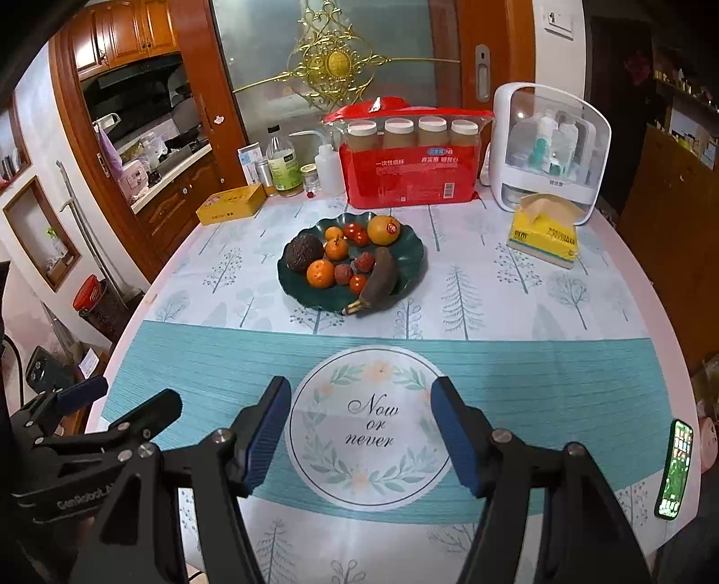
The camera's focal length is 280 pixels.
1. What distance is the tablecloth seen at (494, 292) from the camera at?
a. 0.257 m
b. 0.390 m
b.
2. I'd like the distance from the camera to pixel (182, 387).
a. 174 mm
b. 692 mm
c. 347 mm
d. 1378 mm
c.
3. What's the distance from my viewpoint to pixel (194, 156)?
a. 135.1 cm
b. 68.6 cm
a.
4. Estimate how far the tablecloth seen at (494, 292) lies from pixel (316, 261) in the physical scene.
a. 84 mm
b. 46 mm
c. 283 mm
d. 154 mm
c.
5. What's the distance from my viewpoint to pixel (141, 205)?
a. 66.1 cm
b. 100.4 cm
b.
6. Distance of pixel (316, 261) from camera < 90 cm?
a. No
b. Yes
b.
